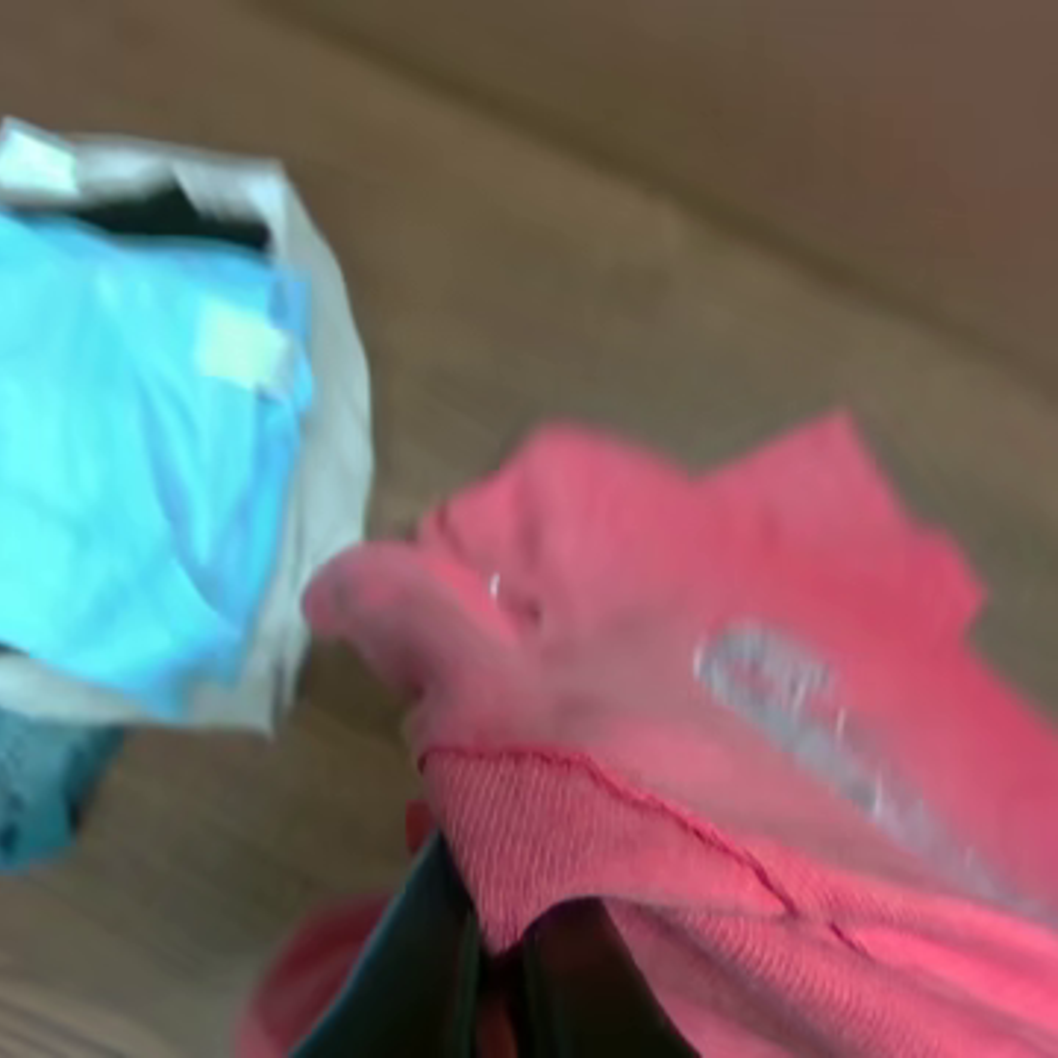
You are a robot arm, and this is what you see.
Is the small white tag at pixel (248, 348) wider than a width of 100 mm? (Y/N) -> N
In which direction, left or right, would the small white tag at pixel (248, 348) need to slide to be horizontally centred in this wrist-camera image? -> Right
